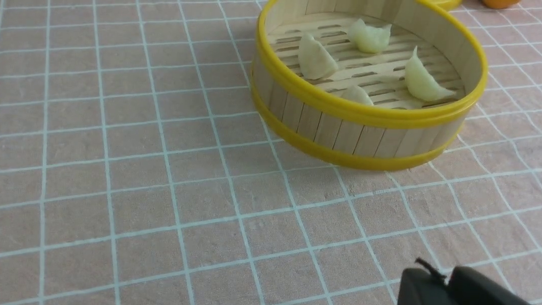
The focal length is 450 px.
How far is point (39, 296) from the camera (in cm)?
30.5
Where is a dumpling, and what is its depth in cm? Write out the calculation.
Position in the image: (317, 63)
Endpoints: (300, 68), (325, 49)
Size in the image = sqrt((325 - 300)^2 + (68 - 49)^2) = 31 px
Actual size ≈ 2.9 cm
Distance from the camera = focal length * actual size / size in the image = 450 * 2.9 / 31 = 42.1 cm
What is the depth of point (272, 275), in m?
0.335
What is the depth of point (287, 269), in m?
0.340
